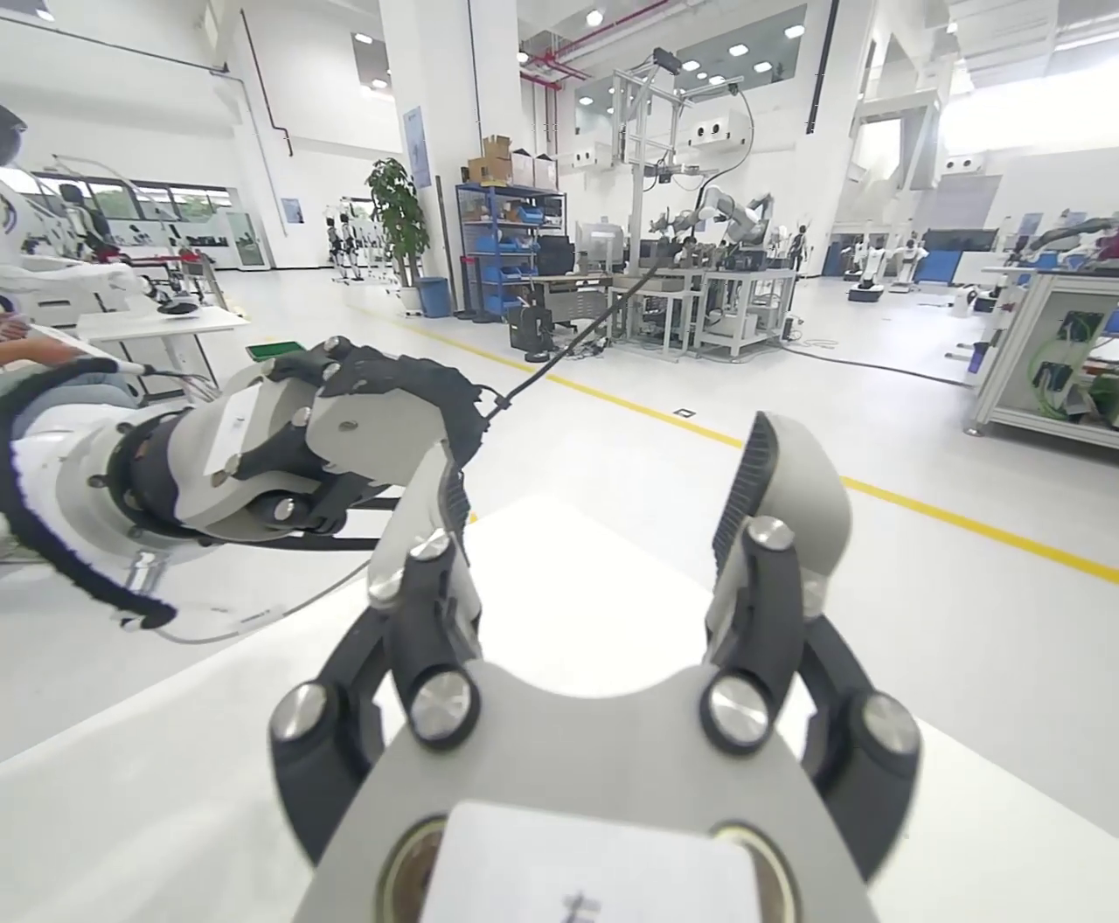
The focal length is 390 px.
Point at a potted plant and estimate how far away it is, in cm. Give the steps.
Position in the image: (398, 210)
Endpoints: (385, 241), (426, 227)
Span in pixels = sqrt((426 - 385)^2 + (241 - 227)^2) = 43 px
Physical span: about 50.3 cm
Distance = focal length * physical span / span in pixels = 390 * 50.3 / 43 = 456.2 cm
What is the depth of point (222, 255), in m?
5.220
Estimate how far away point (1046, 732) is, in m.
0.934
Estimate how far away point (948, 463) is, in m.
2.037
